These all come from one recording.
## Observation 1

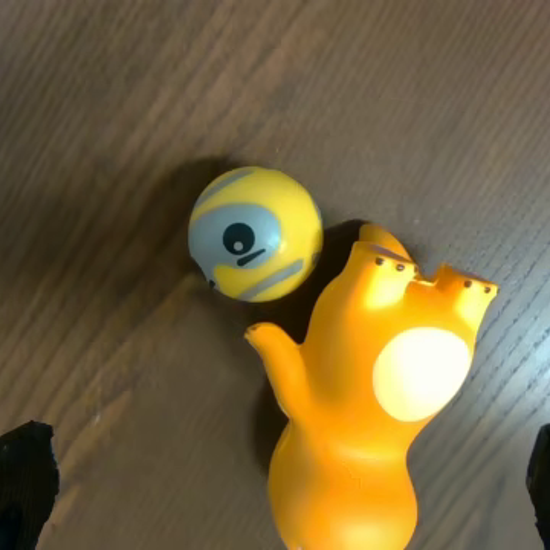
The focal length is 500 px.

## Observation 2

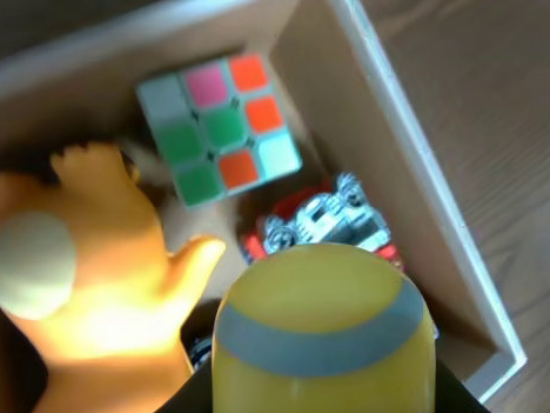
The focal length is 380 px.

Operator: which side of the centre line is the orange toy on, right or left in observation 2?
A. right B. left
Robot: B
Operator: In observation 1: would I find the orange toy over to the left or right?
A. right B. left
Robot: A
